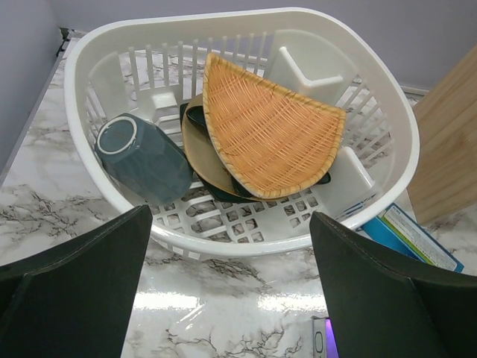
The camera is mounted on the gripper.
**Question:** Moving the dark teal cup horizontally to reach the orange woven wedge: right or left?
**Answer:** right

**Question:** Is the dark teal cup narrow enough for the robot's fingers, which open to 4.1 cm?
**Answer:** no

